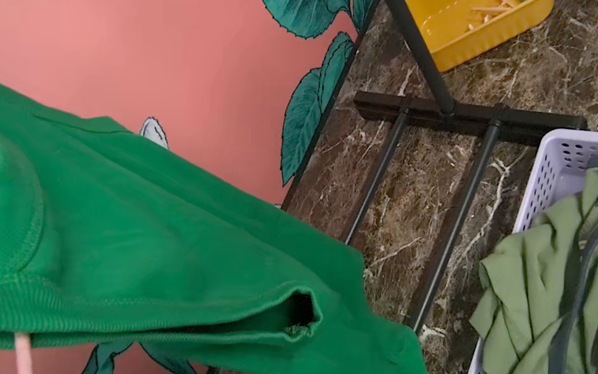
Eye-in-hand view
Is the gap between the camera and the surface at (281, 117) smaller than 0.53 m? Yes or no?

No

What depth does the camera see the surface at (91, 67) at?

0.609 m

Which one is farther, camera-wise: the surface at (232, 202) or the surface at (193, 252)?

The surface at (232, 202)

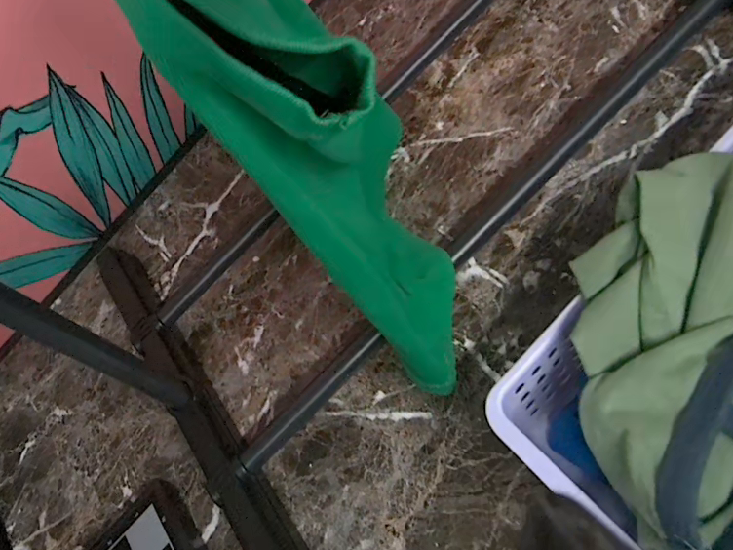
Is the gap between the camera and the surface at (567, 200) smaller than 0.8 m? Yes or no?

Yes

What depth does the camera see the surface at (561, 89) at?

0.613 m

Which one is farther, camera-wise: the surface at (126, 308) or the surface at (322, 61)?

The surface at (126, 308)

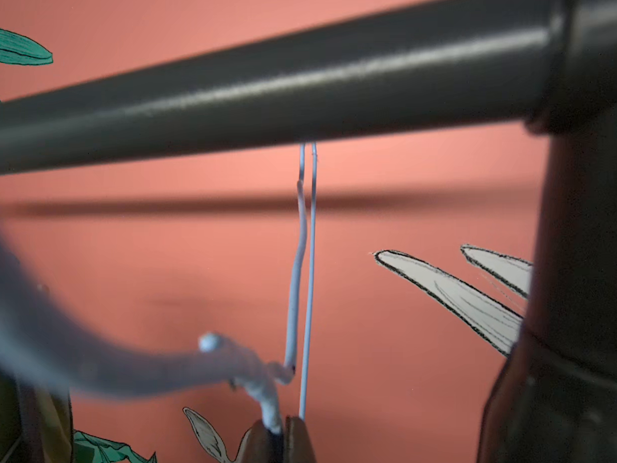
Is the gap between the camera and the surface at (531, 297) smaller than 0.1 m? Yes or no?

Yes

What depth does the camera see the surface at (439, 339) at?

0.433 m

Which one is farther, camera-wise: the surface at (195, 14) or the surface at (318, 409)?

The surface at (318, 409)

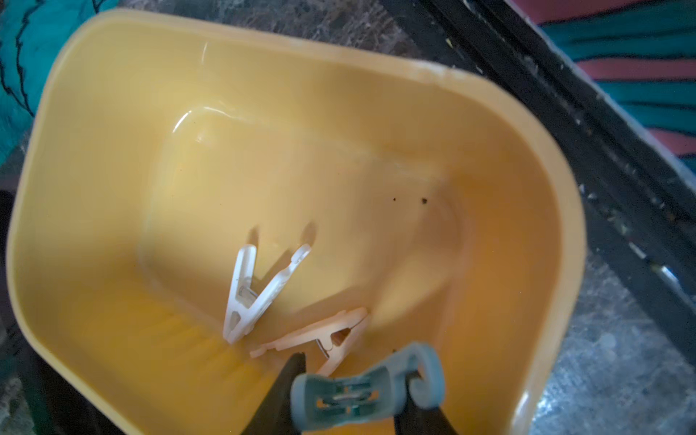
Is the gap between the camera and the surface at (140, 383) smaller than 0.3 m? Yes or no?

Yes

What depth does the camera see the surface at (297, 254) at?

0.150 m

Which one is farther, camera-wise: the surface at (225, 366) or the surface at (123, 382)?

The surface at (225, 366)

